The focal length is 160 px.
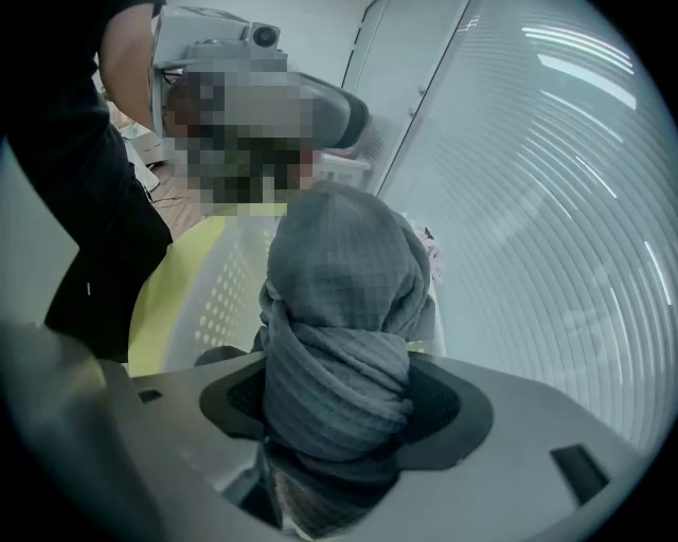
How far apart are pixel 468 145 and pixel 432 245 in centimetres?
32.6

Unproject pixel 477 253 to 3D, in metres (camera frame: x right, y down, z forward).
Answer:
(0.339, -0.039, 0.324)

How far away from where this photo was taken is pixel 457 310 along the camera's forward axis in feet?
1.237

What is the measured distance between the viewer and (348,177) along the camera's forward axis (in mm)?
850

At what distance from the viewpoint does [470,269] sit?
342 mm

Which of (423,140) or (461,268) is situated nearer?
(461,268)

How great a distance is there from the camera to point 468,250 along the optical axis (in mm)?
348

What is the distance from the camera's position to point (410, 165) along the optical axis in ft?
1.758

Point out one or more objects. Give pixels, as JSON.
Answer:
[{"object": "garment", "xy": [339, 306]}, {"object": "white perforated basket", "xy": [218, 297]}]

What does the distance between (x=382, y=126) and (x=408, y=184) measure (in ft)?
1.371

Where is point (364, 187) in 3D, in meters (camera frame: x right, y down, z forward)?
(0.151, -0.496, 0.904)

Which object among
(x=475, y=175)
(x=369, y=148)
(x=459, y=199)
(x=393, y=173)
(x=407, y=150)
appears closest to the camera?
(x=475, y=175)

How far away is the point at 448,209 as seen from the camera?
1.316 feet

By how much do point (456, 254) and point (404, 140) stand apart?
19.88 inches

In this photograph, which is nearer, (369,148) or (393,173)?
(393,173)

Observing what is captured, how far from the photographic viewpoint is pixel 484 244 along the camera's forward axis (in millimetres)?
303

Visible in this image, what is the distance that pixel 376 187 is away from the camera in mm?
735

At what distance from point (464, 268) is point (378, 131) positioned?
0.826m
